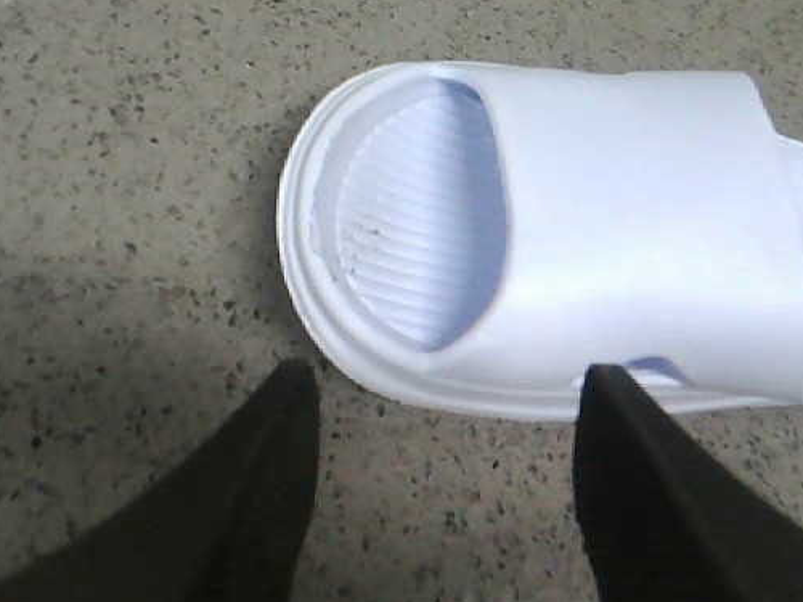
gripper tip distance to the slipper at <495, 228> - 3.1 in
